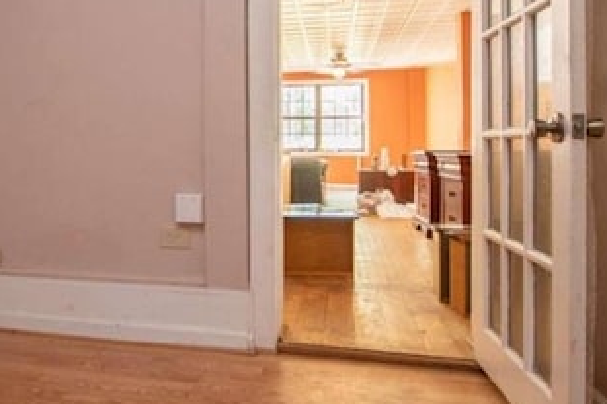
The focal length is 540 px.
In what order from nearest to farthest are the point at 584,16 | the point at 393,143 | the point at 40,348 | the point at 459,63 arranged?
the point at 584,16, the point at 40,348, the point at 459,63, the point at 393,143

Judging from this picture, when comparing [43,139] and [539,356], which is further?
[43,139]

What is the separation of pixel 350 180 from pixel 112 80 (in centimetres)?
955

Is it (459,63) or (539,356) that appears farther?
(459,63)

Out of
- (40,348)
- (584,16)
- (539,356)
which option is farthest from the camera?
(40,348)

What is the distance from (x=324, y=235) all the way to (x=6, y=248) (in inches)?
81.2

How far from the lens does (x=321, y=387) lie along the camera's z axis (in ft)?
6.31

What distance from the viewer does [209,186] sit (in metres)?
2.13

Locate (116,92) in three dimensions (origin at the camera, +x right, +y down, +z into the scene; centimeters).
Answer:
(-79, -46, 211)

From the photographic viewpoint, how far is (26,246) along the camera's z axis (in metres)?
2.20

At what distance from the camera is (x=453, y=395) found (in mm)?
1957

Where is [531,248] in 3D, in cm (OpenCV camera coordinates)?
(60, 12, 170)

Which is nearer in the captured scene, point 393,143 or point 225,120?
point 225,120

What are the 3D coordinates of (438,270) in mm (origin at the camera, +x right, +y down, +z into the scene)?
(694, 357, 3264)

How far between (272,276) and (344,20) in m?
5.26

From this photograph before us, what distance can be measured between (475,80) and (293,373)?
4.05 ft

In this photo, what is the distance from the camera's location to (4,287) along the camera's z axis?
219cm

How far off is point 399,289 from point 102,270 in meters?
1.84

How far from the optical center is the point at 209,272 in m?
2.16

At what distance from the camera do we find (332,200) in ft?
23.6

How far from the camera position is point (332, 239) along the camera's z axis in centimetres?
371

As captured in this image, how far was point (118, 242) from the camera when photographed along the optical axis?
219 centimetres

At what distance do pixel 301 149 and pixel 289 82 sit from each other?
144 cm
